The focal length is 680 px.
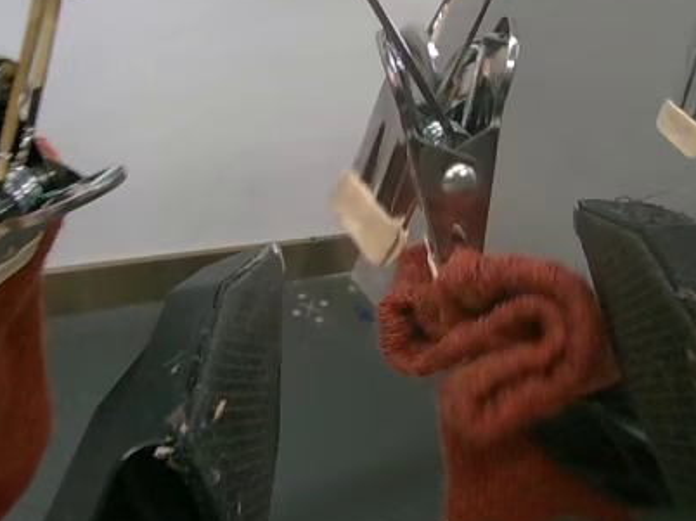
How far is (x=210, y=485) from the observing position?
69 millimetres

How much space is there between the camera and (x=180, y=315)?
8.2cm

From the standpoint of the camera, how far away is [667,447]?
76 millimetres

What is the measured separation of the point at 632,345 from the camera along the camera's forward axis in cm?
8.3

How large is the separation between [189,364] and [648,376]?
0.171 ft

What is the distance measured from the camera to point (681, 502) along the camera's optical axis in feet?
0.244

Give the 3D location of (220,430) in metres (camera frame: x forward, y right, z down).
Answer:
(0.073, -0.013, 0.017)

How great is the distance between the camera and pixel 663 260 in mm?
76

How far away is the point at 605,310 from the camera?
9.4cm

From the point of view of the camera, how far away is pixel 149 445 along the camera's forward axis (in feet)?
0.216

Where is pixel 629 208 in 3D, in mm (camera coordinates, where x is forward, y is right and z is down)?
(92, 39, -7)

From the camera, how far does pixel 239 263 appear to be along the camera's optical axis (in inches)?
3.84

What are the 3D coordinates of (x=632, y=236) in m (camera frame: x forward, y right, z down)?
(0.083, 0.036, -0.003)

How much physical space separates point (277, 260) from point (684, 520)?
7.0cm
